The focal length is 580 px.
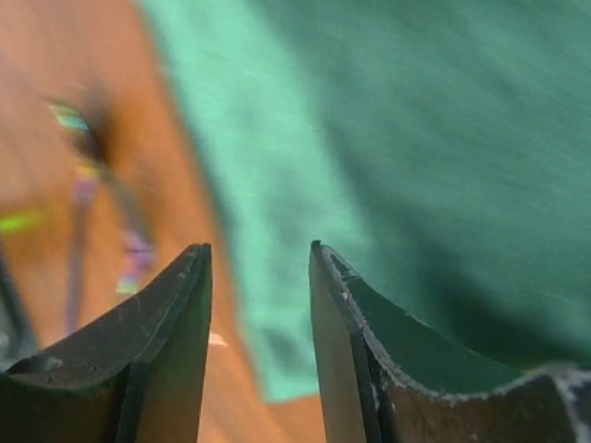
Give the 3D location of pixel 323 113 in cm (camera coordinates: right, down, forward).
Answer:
(0.8, -3.3, 17.5)

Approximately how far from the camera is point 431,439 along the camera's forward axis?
5.3 cm

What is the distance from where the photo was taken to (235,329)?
0.239 meters

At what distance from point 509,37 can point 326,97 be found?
0.058 metres

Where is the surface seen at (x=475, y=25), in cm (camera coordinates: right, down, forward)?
(4.3, -4.6, 13.6)

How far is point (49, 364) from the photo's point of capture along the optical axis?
0.233 feet

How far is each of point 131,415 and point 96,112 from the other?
24.8cm

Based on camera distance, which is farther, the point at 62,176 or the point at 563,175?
the point at 62,176

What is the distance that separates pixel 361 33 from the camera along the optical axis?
0.521ft

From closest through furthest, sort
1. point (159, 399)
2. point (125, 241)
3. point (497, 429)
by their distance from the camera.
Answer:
1. point (497, 429)
2. point (159, 399)
3. point (125, 241)

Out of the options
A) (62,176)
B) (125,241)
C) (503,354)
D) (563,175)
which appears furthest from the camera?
(62,176)

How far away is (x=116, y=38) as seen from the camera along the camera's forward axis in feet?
0.835

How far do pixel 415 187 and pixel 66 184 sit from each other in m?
0.240

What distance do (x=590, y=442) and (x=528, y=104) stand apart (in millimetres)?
113

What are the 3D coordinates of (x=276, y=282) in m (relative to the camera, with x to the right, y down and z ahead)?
(-0.007, 0.021, 0.202)

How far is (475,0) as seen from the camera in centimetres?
13.4

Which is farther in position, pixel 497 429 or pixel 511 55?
pixel 511 55

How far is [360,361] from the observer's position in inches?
3.04

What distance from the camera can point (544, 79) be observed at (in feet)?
0.421

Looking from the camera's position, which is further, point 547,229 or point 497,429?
point 547,229

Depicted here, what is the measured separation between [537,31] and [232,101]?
106 mm

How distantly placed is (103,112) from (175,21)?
0.085 metres

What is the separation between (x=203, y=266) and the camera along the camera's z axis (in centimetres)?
12.7
